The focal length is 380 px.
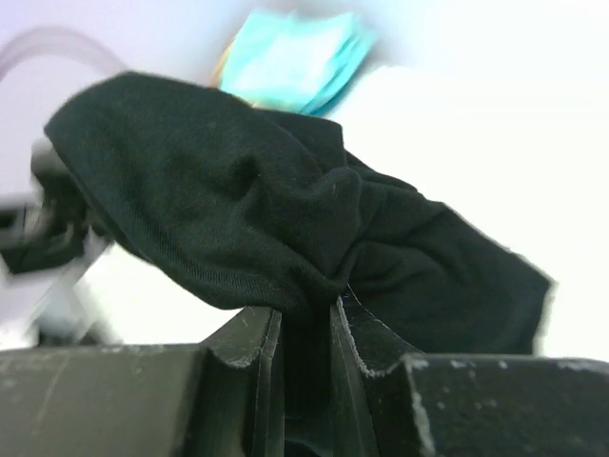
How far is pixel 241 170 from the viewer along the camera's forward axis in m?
0.120

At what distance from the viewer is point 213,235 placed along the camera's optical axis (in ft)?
0.380

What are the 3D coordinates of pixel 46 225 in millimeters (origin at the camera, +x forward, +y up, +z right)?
(374, 9, -269)

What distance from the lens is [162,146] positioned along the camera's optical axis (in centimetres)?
12.6

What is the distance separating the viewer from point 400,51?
696 millimetres

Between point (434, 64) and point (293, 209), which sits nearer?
point (293, 209)

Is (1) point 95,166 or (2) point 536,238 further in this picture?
(2) point 536,238

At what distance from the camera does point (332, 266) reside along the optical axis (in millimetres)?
123

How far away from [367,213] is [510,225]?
42.1cm

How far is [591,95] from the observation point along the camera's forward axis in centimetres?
50.2

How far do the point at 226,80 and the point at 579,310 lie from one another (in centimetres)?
70.6

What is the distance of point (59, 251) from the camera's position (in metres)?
0.384

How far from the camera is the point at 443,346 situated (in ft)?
0.488

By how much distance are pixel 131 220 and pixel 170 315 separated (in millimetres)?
566

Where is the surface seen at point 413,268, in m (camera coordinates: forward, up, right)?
(0.147, -0.014, 0.040)

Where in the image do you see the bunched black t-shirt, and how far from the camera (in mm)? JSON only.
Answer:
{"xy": [239, 200], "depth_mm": 122}

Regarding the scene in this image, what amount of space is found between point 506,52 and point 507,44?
15mm

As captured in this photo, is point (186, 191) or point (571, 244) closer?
point (186, 191)
